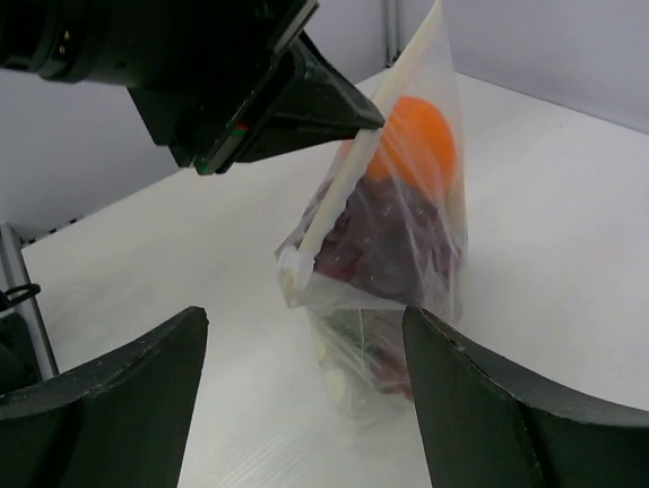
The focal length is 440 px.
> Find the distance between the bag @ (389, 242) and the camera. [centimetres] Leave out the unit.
24.5
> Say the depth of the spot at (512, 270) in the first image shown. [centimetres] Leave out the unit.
43.0
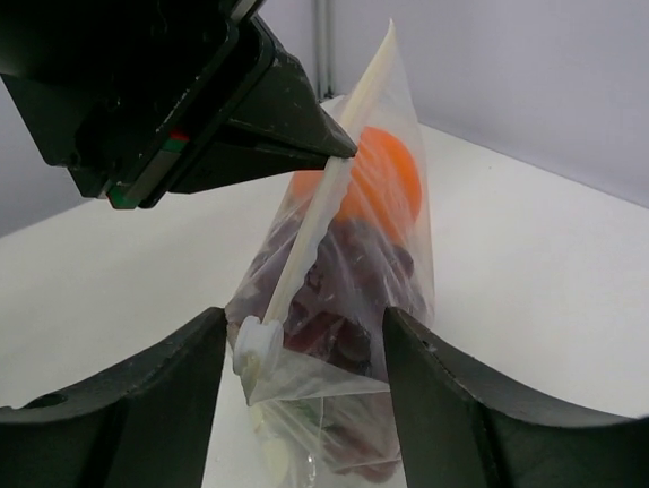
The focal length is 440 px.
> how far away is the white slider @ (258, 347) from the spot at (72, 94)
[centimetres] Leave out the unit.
8.0
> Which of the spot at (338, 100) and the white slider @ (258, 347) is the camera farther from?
spot at (338, 100)
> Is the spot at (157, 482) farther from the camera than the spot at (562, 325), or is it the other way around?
spot at (562, 325)
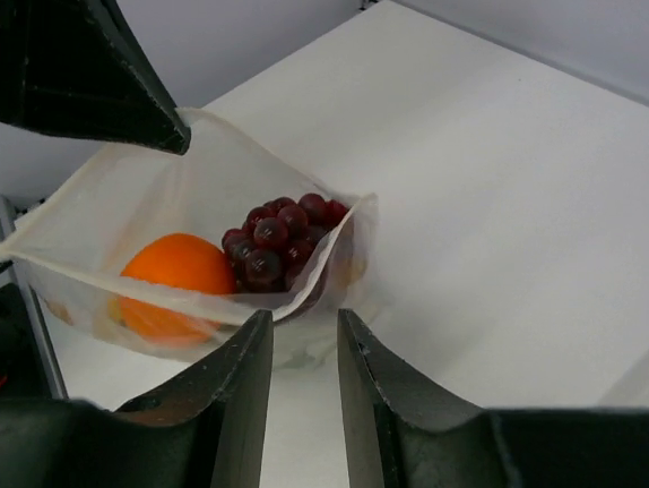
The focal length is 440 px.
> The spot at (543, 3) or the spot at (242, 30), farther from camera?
spot at (242, 30)
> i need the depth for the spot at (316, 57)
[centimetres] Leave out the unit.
72.4
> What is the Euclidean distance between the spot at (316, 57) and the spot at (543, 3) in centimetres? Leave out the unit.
32.9
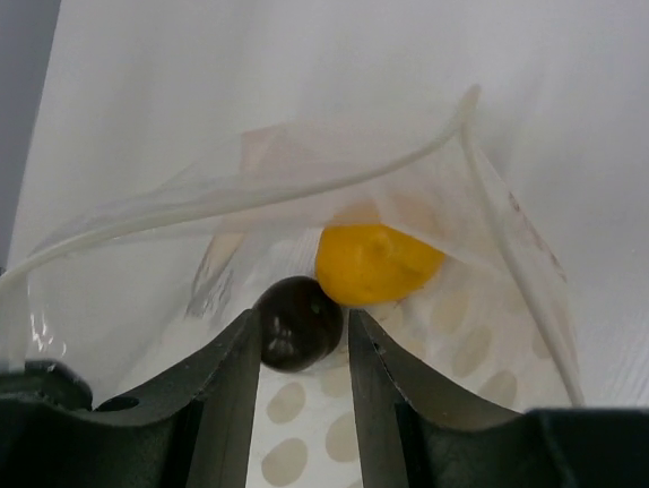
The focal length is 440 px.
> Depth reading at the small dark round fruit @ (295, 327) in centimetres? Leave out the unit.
27.1
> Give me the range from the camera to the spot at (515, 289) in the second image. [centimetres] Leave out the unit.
43.1
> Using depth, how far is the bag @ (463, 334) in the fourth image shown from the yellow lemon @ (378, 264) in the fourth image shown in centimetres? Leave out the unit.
7.5
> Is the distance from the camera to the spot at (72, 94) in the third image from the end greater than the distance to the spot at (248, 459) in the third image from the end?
no
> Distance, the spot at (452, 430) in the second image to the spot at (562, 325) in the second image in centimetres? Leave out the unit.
37.0
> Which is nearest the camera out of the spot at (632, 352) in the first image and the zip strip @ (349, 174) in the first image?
zip strip @ (349, 174) in the first image
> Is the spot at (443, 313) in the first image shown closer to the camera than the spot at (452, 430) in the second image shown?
no
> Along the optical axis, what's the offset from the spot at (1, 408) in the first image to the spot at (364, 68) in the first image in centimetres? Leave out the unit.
80.4
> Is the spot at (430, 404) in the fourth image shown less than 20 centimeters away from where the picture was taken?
yes
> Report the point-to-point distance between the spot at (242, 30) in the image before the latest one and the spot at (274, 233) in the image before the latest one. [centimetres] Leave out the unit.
61.2
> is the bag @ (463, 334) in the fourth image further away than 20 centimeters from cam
yes
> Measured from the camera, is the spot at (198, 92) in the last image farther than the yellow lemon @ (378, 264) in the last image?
yes
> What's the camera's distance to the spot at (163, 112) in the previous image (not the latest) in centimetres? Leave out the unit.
22.5
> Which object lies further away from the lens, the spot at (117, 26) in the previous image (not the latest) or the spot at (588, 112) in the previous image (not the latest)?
spot at (588, 112) in the previous image (not the latest)
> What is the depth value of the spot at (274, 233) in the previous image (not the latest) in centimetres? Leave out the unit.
26.0
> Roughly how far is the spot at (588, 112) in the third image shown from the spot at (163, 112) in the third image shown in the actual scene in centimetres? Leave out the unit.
50.9
